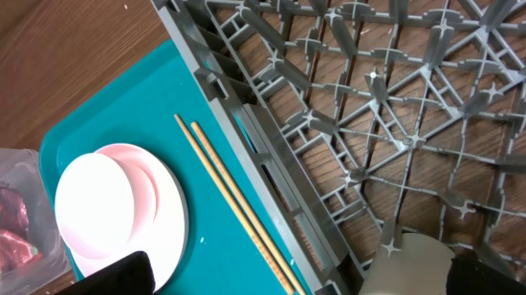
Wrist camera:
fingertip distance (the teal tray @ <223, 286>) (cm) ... 29.0
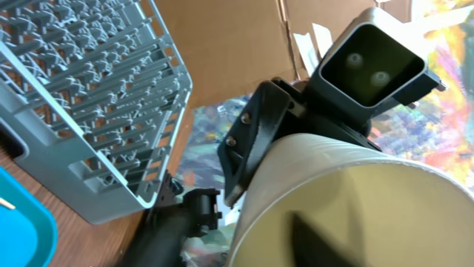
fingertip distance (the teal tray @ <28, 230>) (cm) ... 34.5
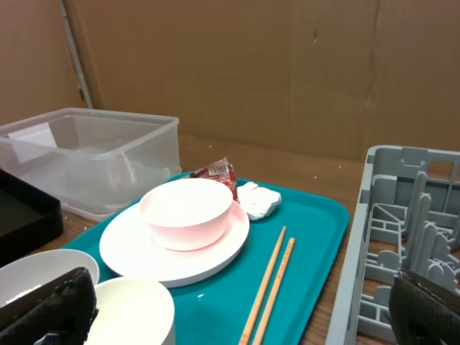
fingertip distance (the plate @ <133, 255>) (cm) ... 31.8
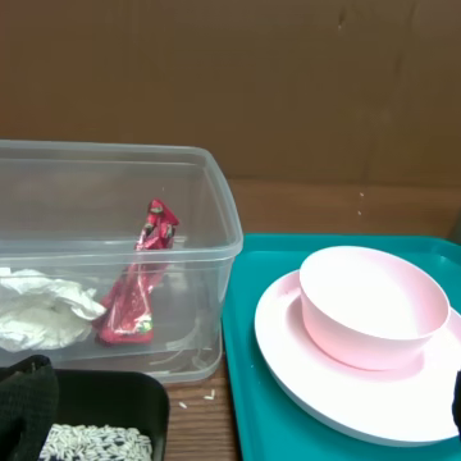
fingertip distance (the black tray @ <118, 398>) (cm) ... 18.4
